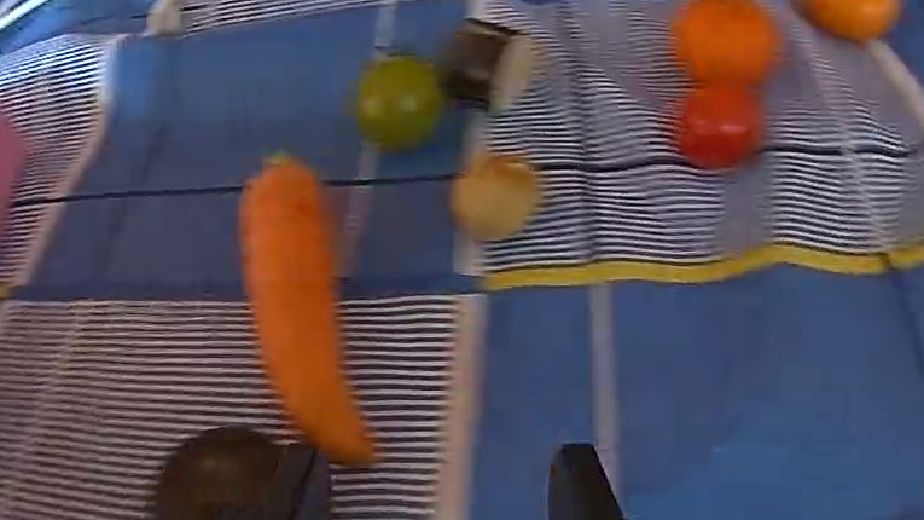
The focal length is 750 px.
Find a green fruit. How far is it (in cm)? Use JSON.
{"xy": [397, 102], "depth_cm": 24.7}
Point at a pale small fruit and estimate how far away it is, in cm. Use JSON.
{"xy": [494, 196], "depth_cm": 21.8}
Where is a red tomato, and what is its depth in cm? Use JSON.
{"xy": [718, 126], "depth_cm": 22.0}
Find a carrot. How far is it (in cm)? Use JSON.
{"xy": [295, 305], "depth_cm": 19.9}
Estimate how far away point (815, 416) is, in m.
0.169
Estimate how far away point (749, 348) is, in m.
0.186
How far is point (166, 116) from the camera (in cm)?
29.9
